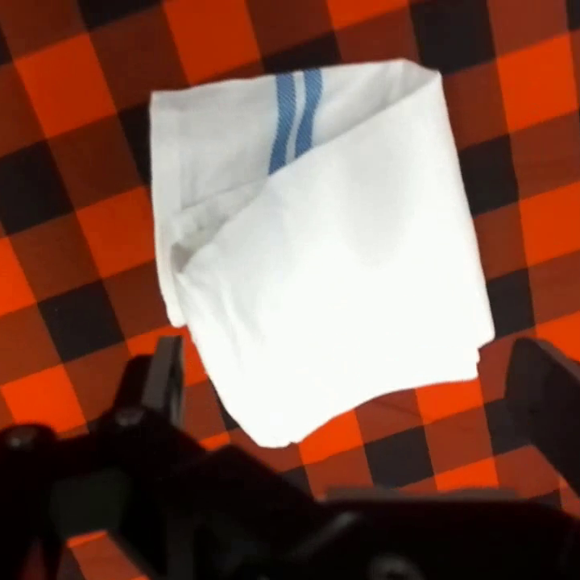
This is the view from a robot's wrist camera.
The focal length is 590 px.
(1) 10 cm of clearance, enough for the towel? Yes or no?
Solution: No
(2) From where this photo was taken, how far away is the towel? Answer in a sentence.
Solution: In camera coordinates, the towel has a depth of 33.4 cm.
